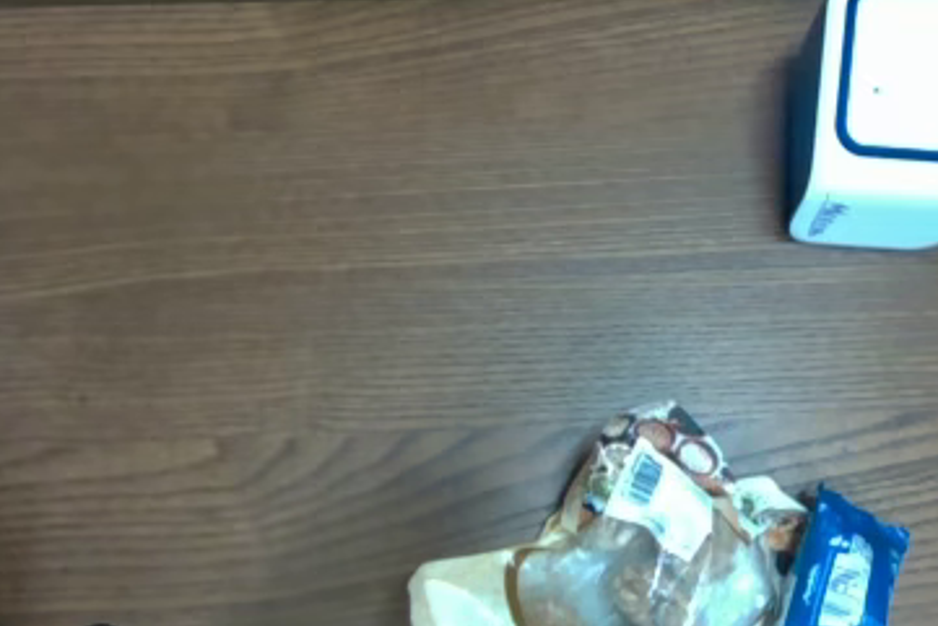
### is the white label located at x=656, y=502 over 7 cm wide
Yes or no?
No.

